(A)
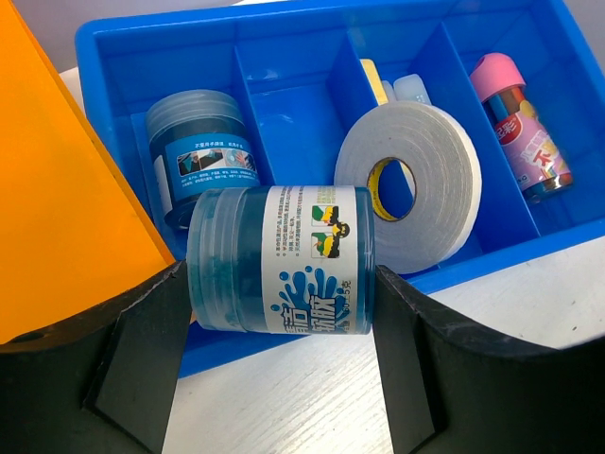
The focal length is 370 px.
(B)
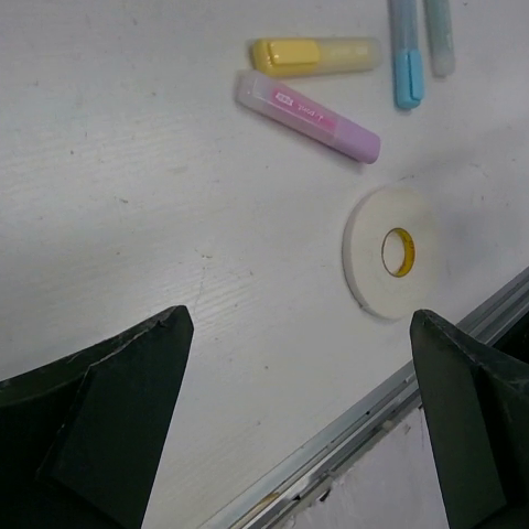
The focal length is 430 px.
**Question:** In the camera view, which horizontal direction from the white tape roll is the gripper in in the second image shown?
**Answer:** Left.

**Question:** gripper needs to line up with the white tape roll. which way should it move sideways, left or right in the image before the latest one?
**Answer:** Right.

